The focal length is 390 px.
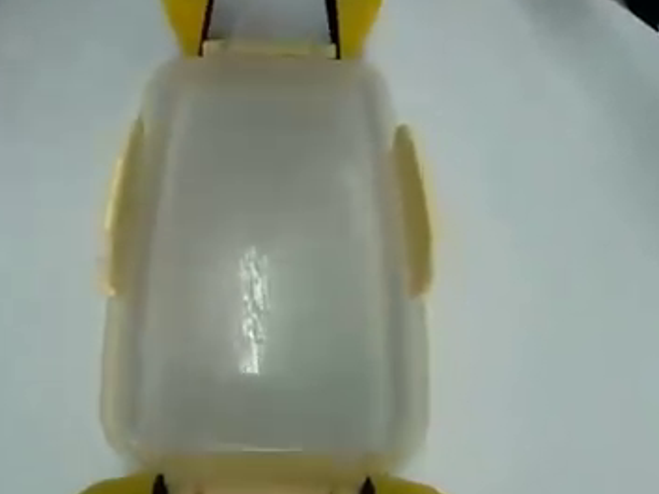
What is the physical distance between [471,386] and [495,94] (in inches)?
6.43

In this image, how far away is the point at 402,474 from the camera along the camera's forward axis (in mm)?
119

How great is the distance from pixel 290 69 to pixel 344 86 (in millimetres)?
26

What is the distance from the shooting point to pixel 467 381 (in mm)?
138

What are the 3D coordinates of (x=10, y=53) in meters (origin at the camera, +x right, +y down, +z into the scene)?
(-0.199, -0.142, 0.176)

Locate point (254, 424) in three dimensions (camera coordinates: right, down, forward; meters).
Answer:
(-0.022, 0.056, 0.114)

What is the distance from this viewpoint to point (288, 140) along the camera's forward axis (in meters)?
0.158

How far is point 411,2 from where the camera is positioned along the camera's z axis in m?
0.234

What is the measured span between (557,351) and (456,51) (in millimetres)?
178

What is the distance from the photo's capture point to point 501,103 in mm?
204

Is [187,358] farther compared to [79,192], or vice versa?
[79,192]

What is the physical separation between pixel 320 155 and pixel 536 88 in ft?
0.555

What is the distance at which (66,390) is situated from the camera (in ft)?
0.366

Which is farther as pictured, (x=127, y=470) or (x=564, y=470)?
(x=564, y=470)

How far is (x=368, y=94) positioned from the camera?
178 mm

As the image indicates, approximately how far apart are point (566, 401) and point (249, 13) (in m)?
0.257

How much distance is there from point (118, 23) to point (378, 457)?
26.4 centimetres

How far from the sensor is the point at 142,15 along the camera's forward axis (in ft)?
0.640

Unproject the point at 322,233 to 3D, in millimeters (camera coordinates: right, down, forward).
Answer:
(-3, -5, 144)

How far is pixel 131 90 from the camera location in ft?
0.552
